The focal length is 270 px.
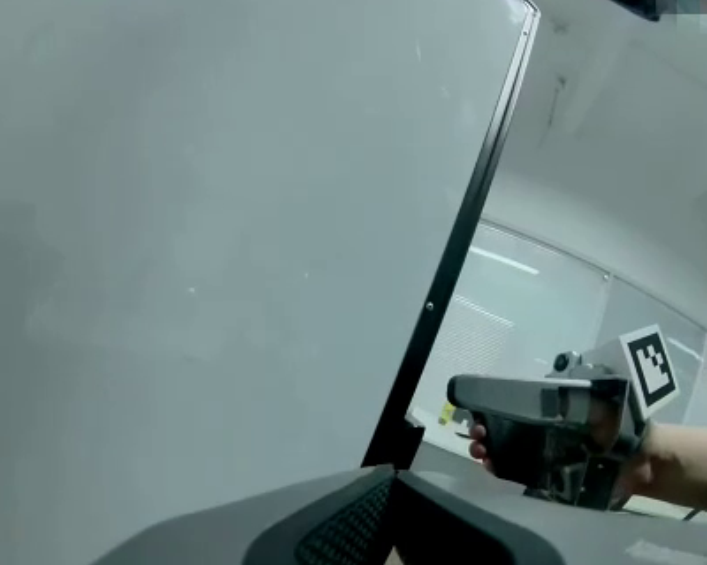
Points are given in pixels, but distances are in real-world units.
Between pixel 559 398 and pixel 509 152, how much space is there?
2.81 meters

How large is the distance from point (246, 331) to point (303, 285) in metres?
0.04

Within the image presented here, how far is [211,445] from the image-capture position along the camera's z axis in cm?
14.7

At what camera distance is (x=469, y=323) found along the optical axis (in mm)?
1945

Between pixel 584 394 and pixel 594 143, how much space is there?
3192mm

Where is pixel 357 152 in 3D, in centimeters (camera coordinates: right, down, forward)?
(0.2, -8.9, 18.1)

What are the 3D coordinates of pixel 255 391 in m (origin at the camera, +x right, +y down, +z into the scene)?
(-0.064, 0.067, 0.158)

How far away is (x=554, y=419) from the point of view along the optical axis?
0.13 m

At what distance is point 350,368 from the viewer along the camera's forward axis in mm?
177

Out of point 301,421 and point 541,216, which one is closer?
point 301,421

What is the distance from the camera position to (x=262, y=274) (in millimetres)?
162

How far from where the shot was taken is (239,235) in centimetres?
15.9

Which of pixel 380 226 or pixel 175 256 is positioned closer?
pixel 175 256

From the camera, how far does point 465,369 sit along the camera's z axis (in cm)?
185.2

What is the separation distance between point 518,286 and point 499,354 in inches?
22.69

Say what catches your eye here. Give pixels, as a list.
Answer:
- whiteboard (145,212)

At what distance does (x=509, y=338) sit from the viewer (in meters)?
1.82

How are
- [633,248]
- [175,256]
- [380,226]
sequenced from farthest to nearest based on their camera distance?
[633,248] > [380,226] > [175,256]
